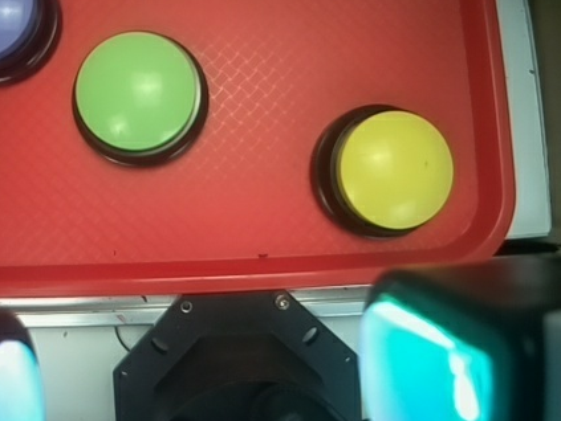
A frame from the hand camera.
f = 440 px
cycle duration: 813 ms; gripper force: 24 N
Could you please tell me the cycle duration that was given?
The cycle duration is 813 ms.
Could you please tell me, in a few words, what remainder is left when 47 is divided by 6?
A remainder of 5
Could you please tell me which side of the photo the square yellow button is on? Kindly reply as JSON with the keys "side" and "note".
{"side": "right", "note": "The yellow button is round, not square."}
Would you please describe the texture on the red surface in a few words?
A fine crisscross, woven-looking texture
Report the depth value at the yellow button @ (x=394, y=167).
10.5 in
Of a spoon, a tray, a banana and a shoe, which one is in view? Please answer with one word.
Tray
